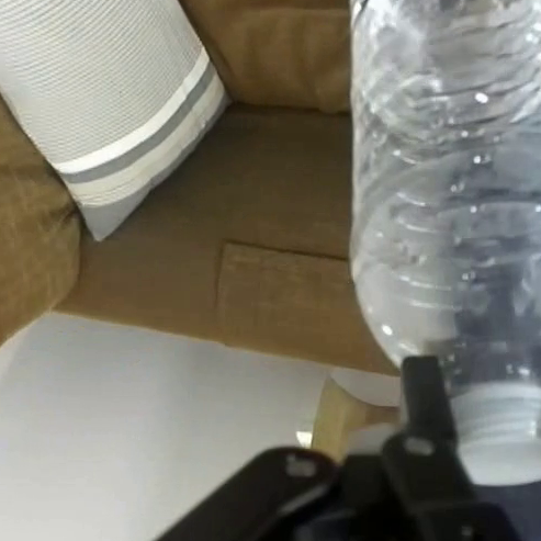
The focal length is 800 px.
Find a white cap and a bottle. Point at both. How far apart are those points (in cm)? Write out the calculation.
White cap: at (510, 414), depth ≈ 15.8 cm
Bottle: at (486, 200), depth ≈ 17.2 cm
Offset across the image ≈ 4.4 cm
Depth offset = 17.2 - 15.8 = 1.4 cm
Straight-line distance = √(offset across the image² + depth offset²) = √(4.4² + 1.4²) = 4.6 cm
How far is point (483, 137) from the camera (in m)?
0.176
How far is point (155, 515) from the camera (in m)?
1.490
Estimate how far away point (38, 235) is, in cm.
114.1
